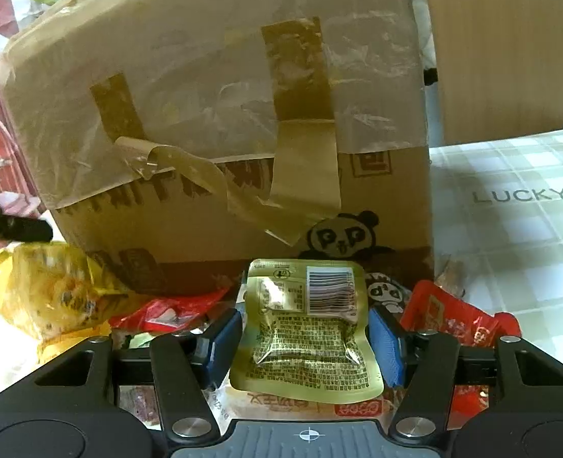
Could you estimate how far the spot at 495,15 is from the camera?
About 16.2 in
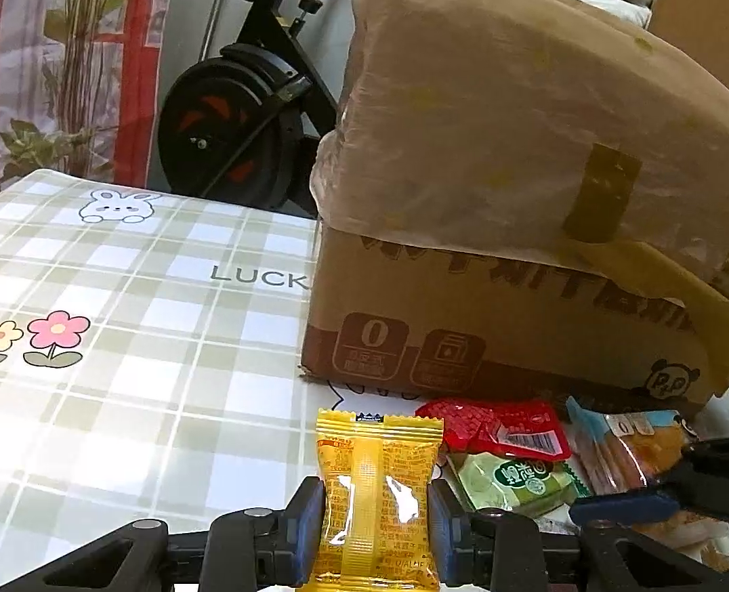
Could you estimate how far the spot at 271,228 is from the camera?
About 17.5 in
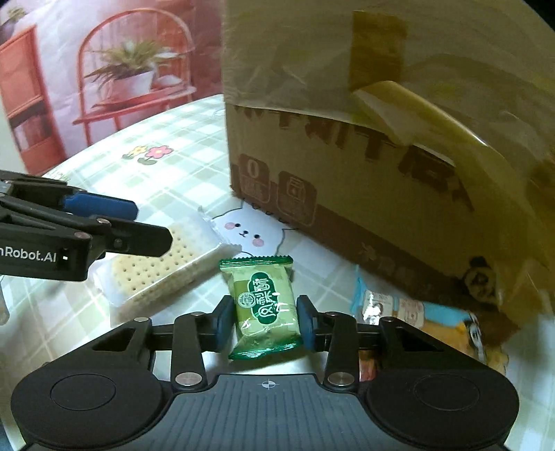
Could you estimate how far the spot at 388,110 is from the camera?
About 4.4 in
